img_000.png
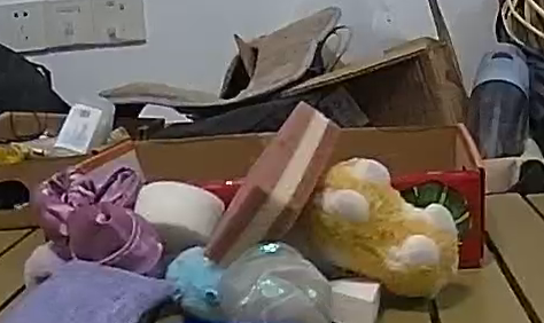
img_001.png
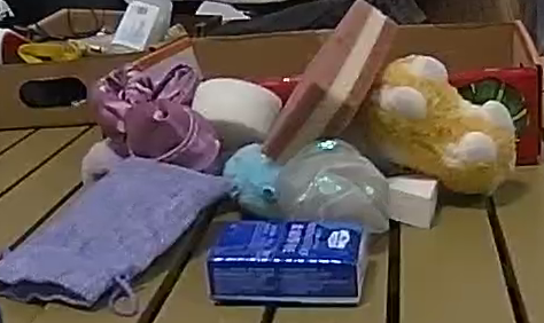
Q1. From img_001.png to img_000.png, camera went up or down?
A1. Up

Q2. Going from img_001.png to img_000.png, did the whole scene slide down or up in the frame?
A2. Down

